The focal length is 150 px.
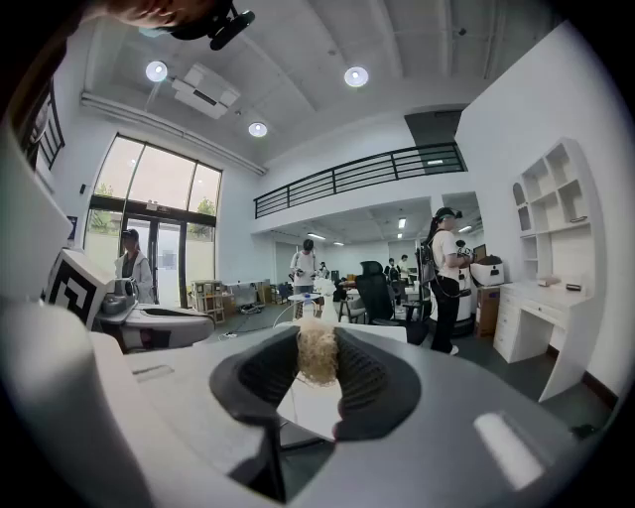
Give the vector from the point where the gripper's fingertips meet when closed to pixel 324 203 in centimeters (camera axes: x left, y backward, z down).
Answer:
(-14.7, -342.6, -125.6)

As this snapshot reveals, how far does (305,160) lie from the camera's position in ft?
13.269

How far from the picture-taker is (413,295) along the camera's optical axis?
2.568 m

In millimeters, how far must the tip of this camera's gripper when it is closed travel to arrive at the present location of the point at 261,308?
4434

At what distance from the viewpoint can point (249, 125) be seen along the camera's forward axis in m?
3.128

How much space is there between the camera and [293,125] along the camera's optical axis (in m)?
3.692

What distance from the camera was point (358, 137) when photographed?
335.7 centimetres

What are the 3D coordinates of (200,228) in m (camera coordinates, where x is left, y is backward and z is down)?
(3.372, -3.590, -0.702)

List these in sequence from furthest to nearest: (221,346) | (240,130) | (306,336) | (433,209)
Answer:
1. (240,130)
2. (433,209)
3. (306,336)
4. (221,346)

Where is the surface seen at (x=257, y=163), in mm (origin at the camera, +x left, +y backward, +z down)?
(2162, -4566, -3162)

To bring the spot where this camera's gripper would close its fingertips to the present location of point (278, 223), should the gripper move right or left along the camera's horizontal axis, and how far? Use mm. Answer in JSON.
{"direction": "left", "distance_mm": 1177}

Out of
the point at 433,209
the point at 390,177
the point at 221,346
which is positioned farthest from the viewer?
the point at 390,177

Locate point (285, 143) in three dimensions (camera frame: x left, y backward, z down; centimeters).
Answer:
(109.8, -414.8, -356.6)

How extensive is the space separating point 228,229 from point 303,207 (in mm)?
2321

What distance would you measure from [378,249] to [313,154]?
4.150 metres

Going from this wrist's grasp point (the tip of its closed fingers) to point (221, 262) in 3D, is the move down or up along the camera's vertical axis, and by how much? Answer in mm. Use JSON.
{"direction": "down", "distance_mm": 204}

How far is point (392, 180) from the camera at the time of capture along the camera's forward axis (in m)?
2.901

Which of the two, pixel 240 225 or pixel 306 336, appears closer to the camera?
pixel 306 336

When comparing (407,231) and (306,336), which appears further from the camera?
(407,231)

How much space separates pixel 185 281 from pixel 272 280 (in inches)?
107.44

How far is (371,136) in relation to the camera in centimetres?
320.3

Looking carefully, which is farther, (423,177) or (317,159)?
(317,159)

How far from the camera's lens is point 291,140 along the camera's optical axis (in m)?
4.050

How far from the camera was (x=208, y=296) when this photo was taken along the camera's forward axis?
8.207 feet

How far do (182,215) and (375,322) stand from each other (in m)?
4.833

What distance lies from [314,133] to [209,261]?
4.846 meters

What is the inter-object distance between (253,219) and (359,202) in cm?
350.7
